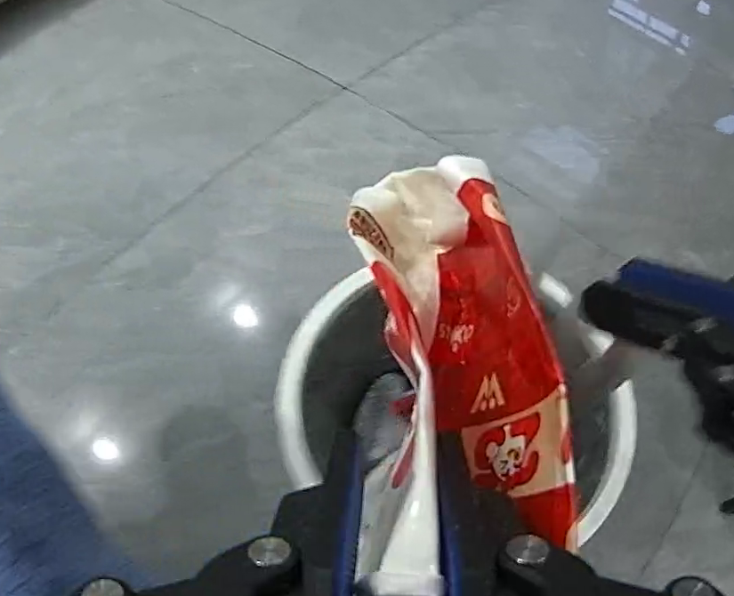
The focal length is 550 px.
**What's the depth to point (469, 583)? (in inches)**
approximately 2.9in

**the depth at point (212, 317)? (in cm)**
approximately 67.4cm

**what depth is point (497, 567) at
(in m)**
approximately 0.077m

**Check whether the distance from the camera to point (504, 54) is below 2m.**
yes

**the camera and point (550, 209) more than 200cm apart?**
no

